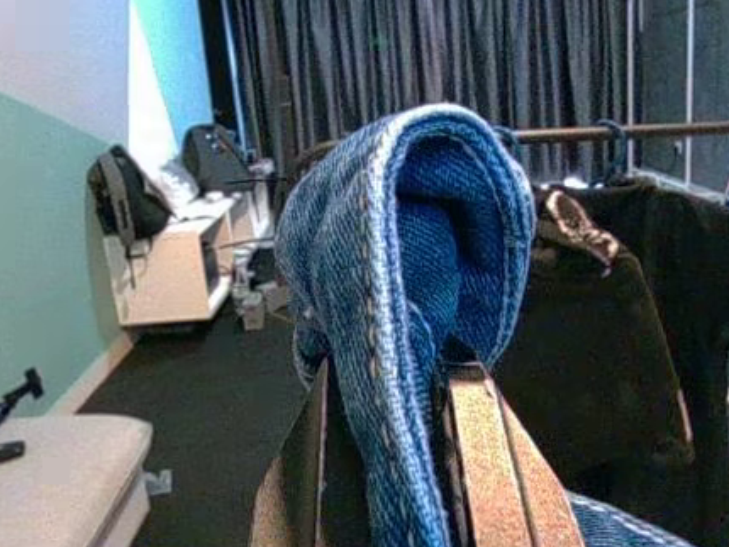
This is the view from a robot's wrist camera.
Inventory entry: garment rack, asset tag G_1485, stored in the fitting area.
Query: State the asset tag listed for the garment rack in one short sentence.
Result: The garment rack's asset tag is G_1485.
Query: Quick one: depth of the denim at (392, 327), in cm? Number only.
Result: 7.4
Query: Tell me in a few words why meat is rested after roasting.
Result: To keep its juices in
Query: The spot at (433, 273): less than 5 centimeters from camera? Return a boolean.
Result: False
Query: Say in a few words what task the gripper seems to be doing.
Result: Handling a denim garment
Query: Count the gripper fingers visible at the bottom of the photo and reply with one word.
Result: Two
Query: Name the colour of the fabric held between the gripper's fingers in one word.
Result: Blue
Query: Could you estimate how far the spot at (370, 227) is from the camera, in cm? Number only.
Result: 7.6
